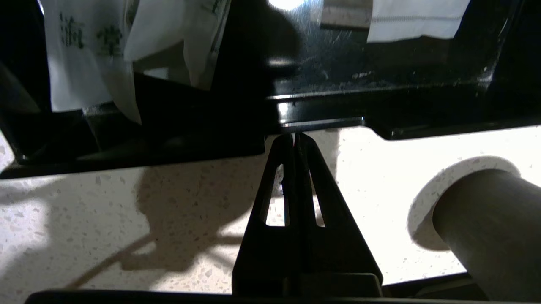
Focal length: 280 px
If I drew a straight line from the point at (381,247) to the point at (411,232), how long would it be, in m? roughly 0.024 m
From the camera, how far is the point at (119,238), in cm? roughly 16.9 cm
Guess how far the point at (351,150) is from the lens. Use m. roughly 0.159 m
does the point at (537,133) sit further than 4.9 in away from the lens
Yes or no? yes
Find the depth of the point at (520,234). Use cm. roughly 13.3 cm
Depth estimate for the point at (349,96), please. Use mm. roughly 133 mm
